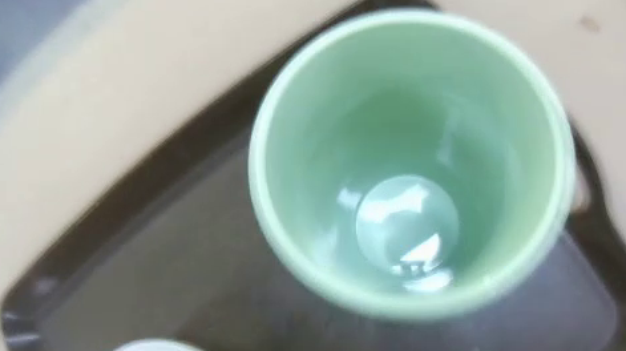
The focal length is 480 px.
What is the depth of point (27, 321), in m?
0.304
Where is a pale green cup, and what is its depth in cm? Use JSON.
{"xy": [412, 144], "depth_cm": 22.8}
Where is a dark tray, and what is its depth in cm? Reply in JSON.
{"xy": [168, 257], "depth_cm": 30.1}
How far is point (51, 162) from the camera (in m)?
0.324
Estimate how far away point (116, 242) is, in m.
0.306
